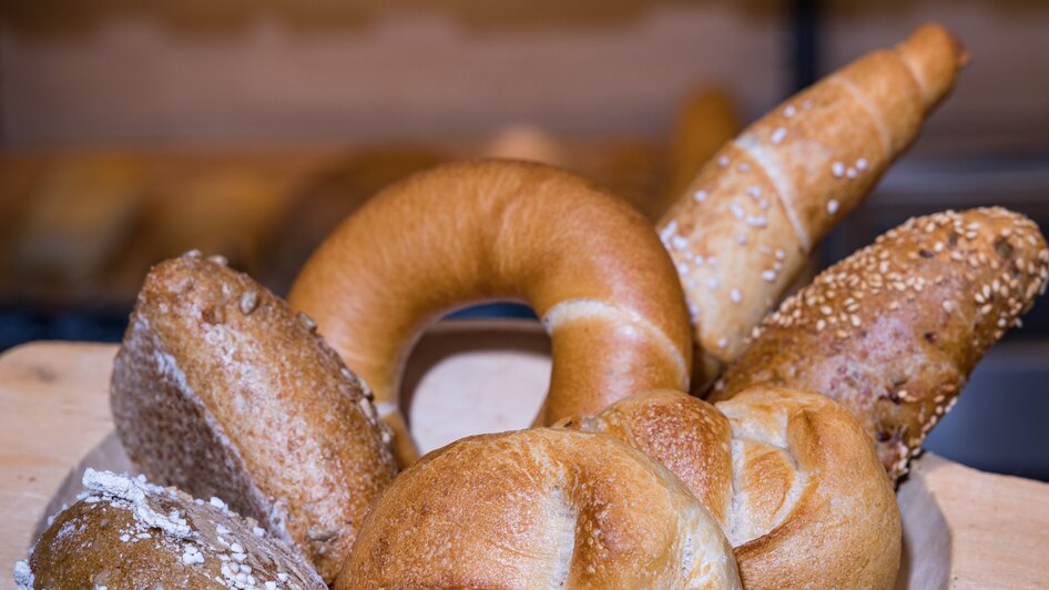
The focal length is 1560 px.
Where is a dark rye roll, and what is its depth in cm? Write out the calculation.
Pixel: (248, 408)
Edge pixels: (140, 293), (359, 521)
Size in pixels = √((359 − 140)² + (521 − 293)²) = 316 px
True size ≈ 10.0 cm
Depth = focal length × true size ÷ size in pixels = 1560 × 10.0 ÷ 316 = 49.4 cm
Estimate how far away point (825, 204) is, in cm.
58.5
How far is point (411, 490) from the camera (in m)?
0.436
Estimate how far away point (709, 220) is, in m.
0.584
